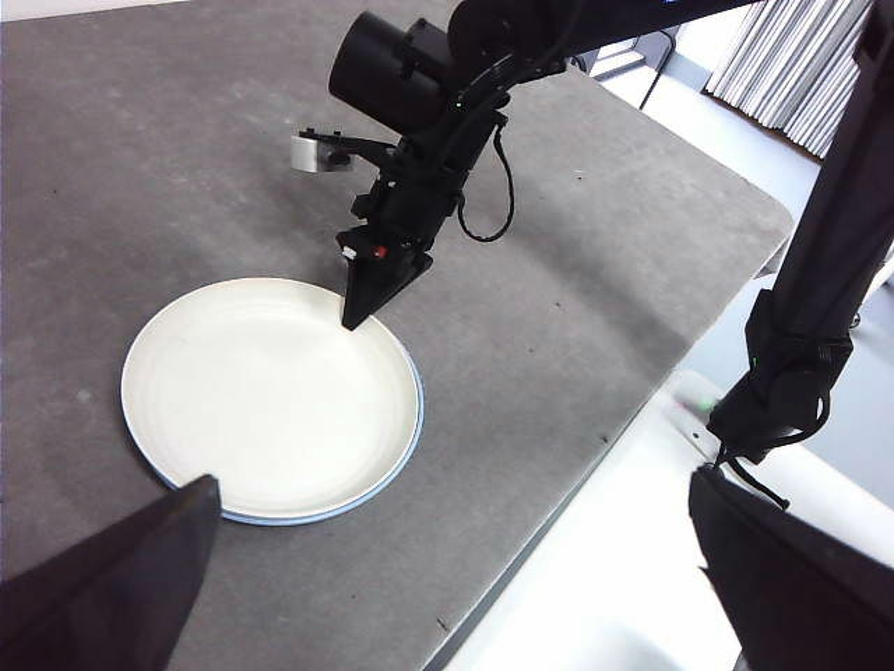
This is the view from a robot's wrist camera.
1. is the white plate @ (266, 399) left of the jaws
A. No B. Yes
B
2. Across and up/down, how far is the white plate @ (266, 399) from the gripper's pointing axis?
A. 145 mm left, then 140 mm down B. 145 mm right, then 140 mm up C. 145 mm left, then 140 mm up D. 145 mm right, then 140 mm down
A
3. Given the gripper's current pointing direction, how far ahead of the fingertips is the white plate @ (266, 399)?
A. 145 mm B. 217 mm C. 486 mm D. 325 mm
D
